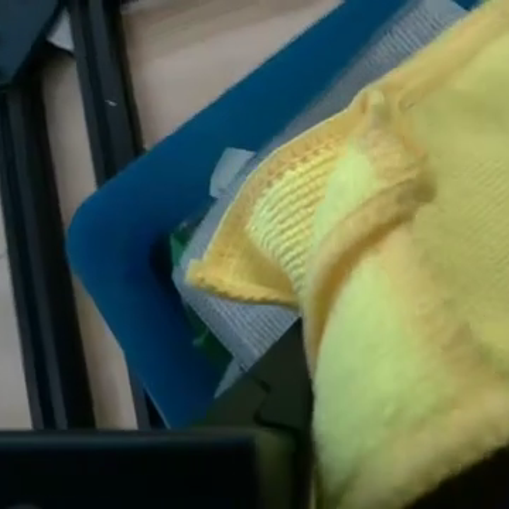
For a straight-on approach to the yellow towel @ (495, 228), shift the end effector 42 mm right and 20 mm up.
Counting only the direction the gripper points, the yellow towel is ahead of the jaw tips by 25 mm.
